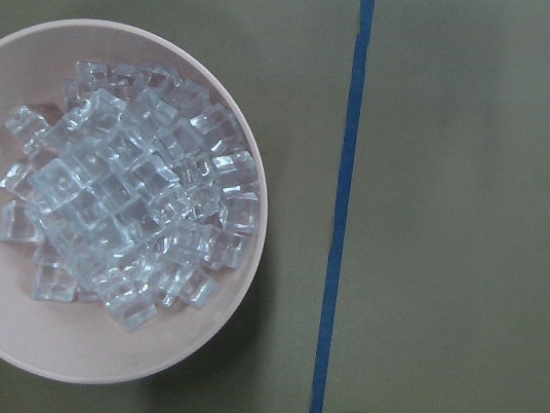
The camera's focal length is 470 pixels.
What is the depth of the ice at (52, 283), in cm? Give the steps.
Physical span: about 2.6 cm
Edge pixels: (35, 281), (76, 287)
Apparent span = sqrt((76 - 35)^2 + (287 - 281)^2) = 41 px
Distance = focal length * physical span / apparent span = 470 * 2.6 / 41 = 29.8 cm
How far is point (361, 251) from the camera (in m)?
0.357
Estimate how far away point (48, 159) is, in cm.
30.4
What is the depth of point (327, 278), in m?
0.359
